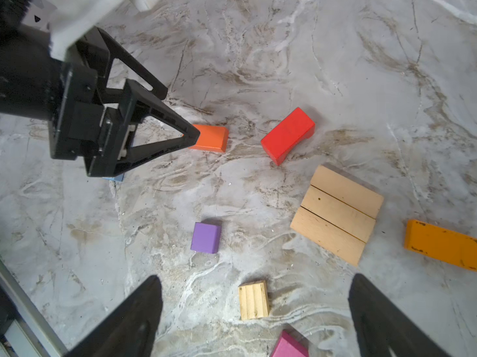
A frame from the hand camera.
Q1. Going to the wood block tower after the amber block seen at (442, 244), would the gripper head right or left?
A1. left

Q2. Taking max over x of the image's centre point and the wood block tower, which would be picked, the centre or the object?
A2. the object

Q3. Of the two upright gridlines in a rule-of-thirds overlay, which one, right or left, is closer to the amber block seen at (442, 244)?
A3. right

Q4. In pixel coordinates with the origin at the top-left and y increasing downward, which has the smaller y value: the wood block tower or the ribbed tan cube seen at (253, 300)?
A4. the wood block tower

